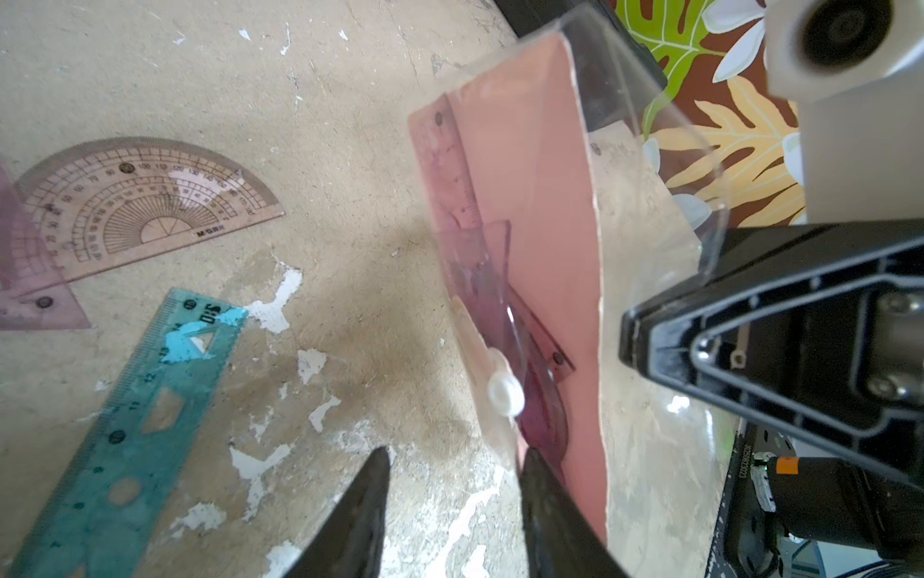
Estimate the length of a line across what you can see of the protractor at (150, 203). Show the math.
Real span ≈ 5.7 cm
Edges: (130, 137), (165, 252)
Span in the image = sqrt((165 - 130)^2 + (252 - 137)^2) = 120 px
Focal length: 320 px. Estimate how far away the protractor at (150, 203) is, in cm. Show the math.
Depth = focal length * real span / span in the image = 320 * 5.7 / 120 = 15.2 cm
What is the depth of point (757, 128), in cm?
45.2
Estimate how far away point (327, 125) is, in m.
0.211
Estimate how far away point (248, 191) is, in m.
0.171
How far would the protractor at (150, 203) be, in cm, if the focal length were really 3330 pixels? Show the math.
Depth = focal length * real span / span in the image = 3330 * 5.7 / 120 = 158.2 cm
